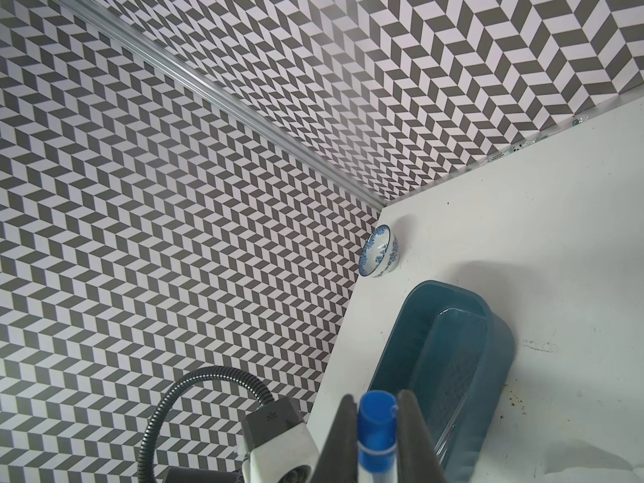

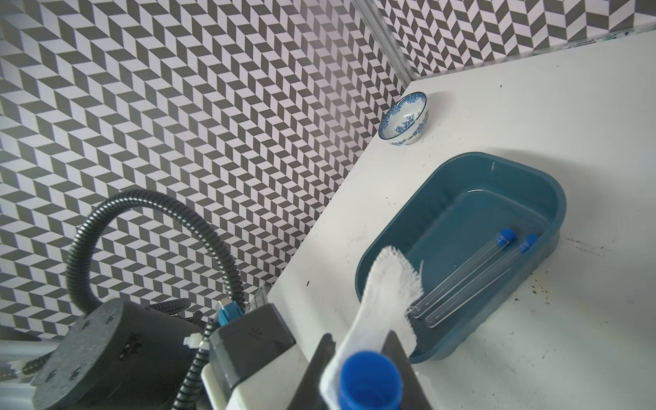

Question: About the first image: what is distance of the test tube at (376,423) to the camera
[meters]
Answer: 0.075

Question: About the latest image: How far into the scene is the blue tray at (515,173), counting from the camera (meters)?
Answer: 0.264

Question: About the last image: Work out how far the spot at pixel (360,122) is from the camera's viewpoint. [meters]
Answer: 0.656

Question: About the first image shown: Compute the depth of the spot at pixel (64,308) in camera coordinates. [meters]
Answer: 0.570

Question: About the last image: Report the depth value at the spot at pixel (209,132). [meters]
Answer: 0.499

